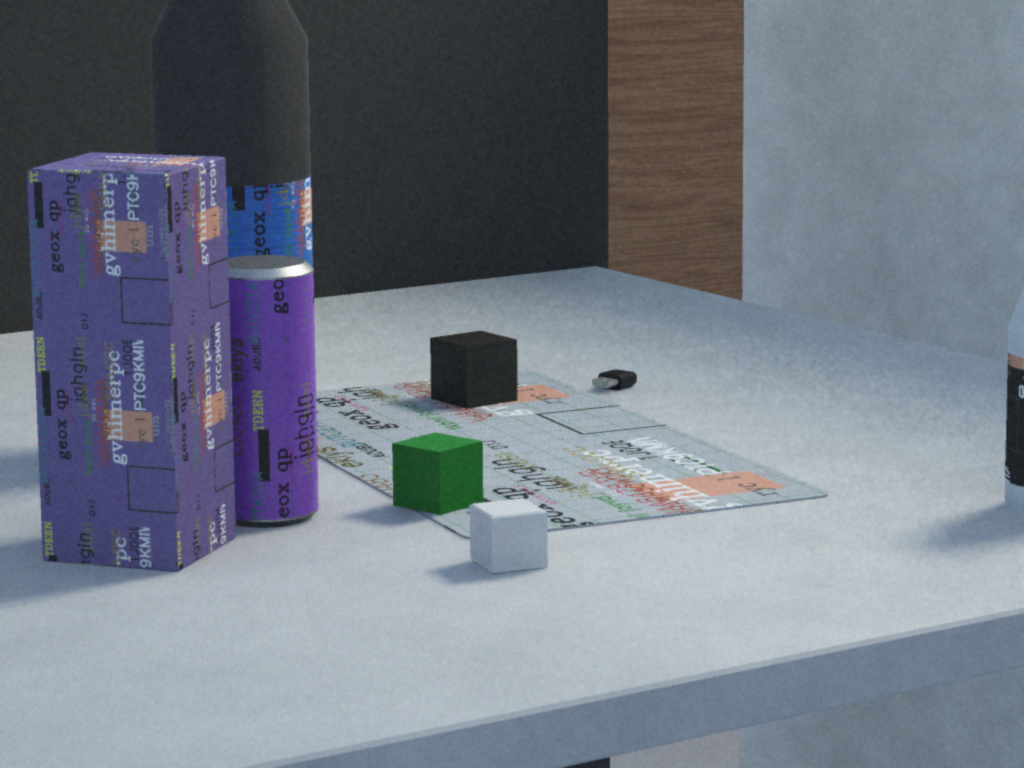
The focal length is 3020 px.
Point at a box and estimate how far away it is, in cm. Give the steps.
Location: (132, 359)
Opposite edges: (125, 153), (137, 568)
Size in the image = sqrt((137 - 125)^2 + (568 - 153)^2) = 415 px
Physical size ≈ 20.3 cm
Distance from the camera = focal length * physical size / size in the image = 3020 * 20.3 / 415 = 147.7 cm
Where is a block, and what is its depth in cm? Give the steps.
Location: (437, 473)
Opposite edges: (393, 473), (482, 473)
Size in the image = 482 - 393 = 89 px
Physical size ≈ 4.7 cm
Distance from the camera = focal length * physical size / size in the image = 3020 * 4.7 / 89 = 159.5 cm
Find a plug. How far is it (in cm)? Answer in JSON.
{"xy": [615, 379], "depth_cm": 187.6}
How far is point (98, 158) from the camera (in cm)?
148.5
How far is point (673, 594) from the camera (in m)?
1.417
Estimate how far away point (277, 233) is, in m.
1.671
